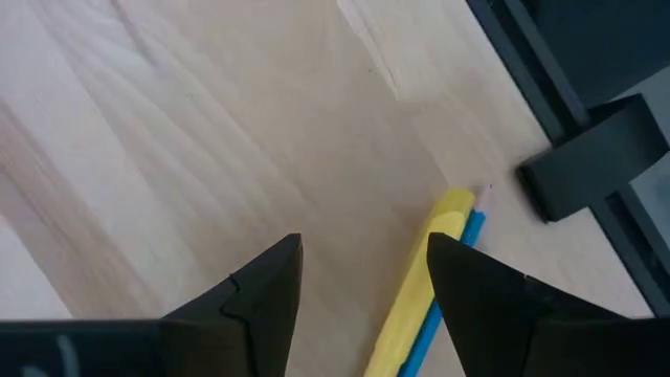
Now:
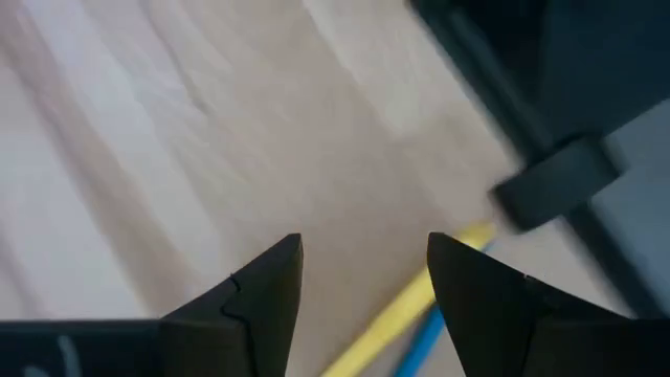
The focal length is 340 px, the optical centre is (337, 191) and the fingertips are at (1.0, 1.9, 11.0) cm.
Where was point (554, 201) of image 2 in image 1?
[584, 189]
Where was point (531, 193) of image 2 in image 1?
[559, 175]
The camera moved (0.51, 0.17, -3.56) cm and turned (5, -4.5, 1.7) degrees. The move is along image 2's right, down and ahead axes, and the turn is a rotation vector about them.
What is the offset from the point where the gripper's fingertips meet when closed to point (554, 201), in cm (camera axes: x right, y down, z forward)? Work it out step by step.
Match in image 1: (584, 189)
Lens distortion: small
With the camera's turn undone = (584, 189) rotated by (-5, 4.5, -1.7) degrees = (628, 211)
Shift in x = 628 - 554 = 74 px
Pixels from centre = 628 - 337 = 291 px
Depth = (focal length * move right - pixels from centre * move ahead) / shift = (340 * 0.51 - 291 * (-3.56)) / 74 = (173.4 - (-1035.96)) / 74 = 1209.36 / 74 = 16.3 cm
Right of the camera = (x - centre x) * depth / focal length = (554 - 337) * 16.3 / 340 = 10.4 cm
Down from the camera = (y - centre y) * depth / focal length = (201 - 191) * 16.3 / 340 = 0.5 cm
From the fingertips = (right, down, depth) - fingertips = (10.4, 0.5, 16.3) - (1.0, 1.9, 11.0) = (9.4, -1.4, 5.3) cm
If I closed now, would that point be between the fingertips? no
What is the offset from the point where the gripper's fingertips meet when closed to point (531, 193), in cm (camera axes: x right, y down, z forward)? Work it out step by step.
Match in image 1: (559, 175)
Lens distortion: small
With the camera's turn undone = (559, 175) rotated by (-5, 4.5, -1.7) degrees = (599, 197)
Shift in x = 599 - 531 = 68 px
Pixels from centre = 599 - 337 = 262 px
Depth = (focal length * move right - pixels from centre * move ahead) / shift = (340 * 0.51 - 262 * (-3.56)) / 68 = (173.4 - (-932.72)) / 68 = 1106.12 / 68 = 16.3 cm
Right of the camera = (x - centre x) * depth / focal length = (531 - 337) * 16.3 / 340 = 9.3 cm
Down from the camera = (y - centre y) * depth / focal length = (193 - 191) * 16.3 / 340 = 0.1 cm
From the fingertips = (right, down, depth) - fingertips = (9.3, 0.1, 16.3) - (1.0, 1.9, 11.0) = (8.3, -1.8, 5.3) cm
If I closed now, would that point be between the fingertips? no
